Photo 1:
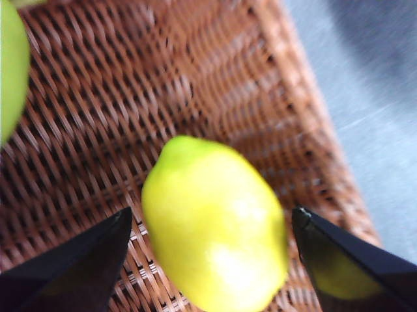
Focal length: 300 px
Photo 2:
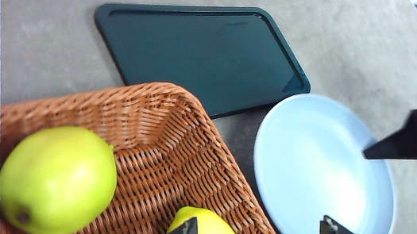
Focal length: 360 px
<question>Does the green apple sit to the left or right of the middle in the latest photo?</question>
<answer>left</answer>
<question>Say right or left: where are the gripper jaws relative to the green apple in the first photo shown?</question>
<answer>right</answer>
